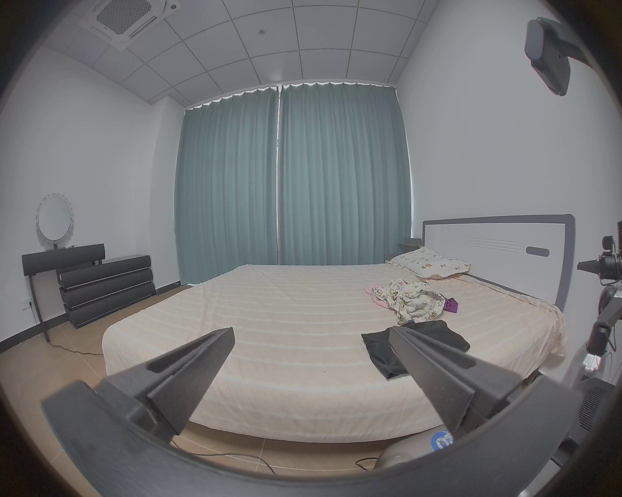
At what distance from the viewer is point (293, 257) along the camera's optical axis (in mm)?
2070

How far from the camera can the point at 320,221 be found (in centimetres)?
200.7

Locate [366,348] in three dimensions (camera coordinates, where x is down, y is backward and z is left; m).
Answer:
(0.297, -0.444, -0.169)

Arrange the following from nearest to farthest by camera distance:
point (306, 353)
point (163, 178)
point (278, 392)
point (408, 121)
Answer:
point (278, 392)
point (306, 353)
point (408, 121)
point (163, 178)

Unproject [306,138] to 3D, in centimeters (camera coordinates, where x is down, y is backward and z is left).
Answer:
(-140.8, -189.4, 5.3)

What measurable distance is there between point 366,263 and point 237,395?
77.09 inches

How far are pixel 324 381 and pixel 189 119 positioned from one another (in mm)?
3502

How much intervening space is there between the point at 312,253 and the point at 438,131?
193.0cm

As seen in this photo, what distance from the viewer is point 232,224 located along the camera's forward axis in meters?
2.056

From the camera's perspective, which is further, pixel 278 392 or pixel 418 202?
pixel 418 202

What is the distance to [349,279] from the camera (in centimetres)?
120.1

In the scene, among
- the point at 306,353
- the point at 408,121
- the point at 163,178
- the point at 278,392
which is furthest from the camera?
the point at 163,178

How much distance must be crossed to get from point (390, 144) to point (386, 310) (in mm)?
2120

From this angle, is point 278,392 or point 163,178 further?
point 163,178

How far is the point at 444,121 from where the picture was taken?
1.050 m

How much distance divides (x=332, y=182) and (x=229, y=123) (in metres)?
1.737

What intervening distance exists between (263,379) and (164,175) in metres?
2.838

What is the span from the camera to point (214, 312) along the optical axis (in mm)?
667

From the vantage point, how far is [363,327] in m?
0.579

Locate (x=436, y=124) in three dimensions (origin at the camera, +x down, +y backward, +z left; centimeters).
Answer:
(-124.1, -117.3, -124.6)

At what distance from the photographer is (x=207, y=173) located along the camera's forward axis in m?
2.001

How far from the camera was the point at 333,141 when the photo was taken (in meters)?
1.886

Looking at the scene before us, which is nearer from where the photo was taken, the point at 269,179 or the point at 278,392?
the point at 278,392
